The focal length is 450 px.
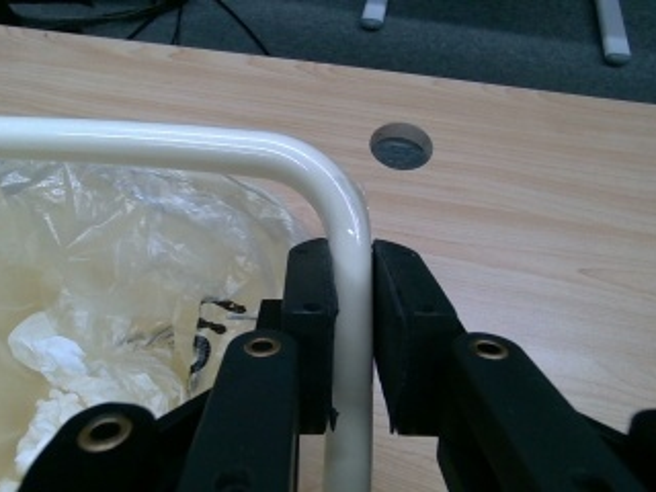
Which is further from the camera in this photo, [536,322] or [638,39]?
[638,39]

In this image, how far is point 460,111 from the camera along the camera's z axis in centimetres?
37.7

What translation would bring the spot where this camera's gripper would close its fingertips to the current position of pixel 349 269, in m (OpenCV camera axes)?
(0.000, -0.001, -0.016)

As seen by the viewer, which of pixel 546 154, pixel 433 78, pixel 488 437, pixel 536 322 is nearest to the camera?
pixel 488 437

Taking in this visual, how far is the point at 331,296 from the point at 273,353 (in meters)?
0.017

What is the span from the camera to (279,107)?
0.374 metres

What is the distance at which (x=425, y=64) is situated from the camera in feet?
4.487

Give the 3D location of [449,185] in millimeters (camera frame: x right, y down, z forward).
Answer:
(91, -46, 339)

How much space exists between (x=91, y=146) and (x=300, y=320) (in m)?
0.073

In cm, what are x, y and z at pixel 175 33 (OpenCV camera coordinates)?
(-48.9, -68.0, 140.1)

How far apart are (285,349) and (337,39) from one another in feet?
4.929

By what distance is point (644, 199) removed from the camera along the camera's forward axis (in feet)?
1.108

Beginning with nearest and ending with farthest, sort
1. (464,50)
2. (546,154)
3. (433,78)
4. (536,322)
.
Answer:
1. (536,322)
2. (546,154)
3. (433,78)
4. (464,50)

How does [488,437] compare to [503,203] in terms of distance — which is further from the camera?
[503,203]

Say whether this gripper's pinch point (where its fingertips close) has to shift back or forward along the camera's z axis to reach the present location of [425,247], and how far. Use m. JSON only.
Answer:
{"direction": "forward", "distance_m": 0.200}

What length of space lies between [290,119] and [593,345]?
0.271m

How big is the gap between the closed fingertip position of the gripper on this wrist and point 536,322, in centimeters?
22.1

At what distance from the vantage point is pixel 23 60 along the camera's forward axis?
15.54 inches

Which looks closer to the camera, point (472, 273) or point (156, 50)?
point (472, 273)

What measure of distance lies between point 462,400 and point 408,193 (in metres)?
0.278

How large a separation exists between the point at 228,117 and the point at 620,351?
1.070ft

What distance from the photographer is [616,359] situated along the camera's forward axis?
0.278 metres

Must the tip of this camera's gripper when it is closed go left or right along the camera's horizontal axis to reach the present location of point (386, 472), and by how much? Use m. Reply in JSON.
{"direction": "right", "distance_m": 0.027}

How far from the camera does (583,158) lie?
356 millimetres

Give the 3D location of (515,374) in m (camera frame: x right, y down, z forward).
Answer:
(0.027, 0.018, 0.064)

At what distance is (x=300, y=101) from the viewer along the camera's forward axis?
37.8 centimetres

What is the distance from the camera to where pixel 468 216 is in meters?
0.326
